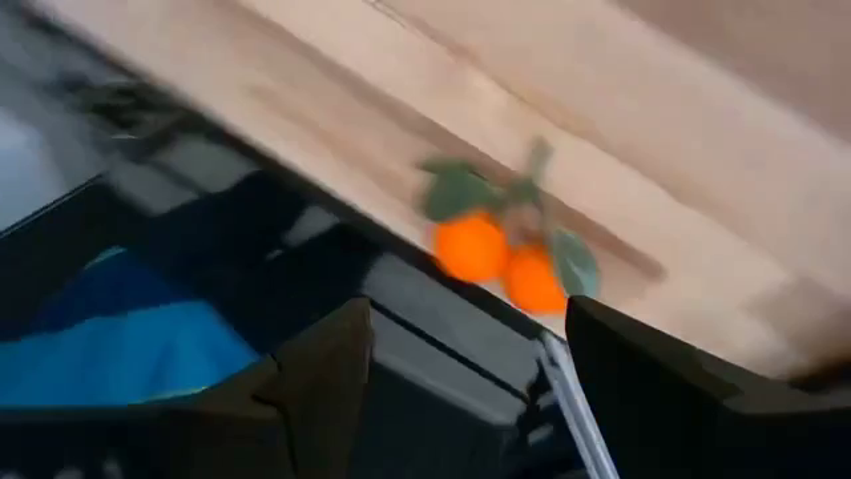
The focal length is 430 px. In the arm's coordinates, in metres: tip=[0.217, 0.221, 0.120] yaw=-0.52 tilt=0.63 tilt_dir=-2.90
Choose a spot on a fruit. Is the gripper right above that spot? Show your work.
Fruit: at (471, 241)
Going straight down, the gripper lands at: (595, 100)
Gap right in the picture ≈ -0.042 m
Gap up in the picture ≈ -0.082 m
Picture right, in the arm's axes = (cos(yaw), sin(yaw)) = (cos(-0.52), sin(-0.52)) = (0.868, -0.497)
Picture up, in the arm's axes = (-sin(yaw), cos(yaw)) = (0.497, 0.868)
Move = gap right × picture right + gap up × picture up = -0.042 × (0.868, -0.497) + (-0.082) × (0.497, 0.868) = (-0.077, -0.050) m
Target = tip + move = (0.217, 0.221) + (-0.077, -0.050) = (0.140, 0.171) m
Distance to move = √((-0.077)² + (-0.050)²) = 0.092 m
Lined up (within 0.02 m)? 0.092 ≥ 0.02, so no
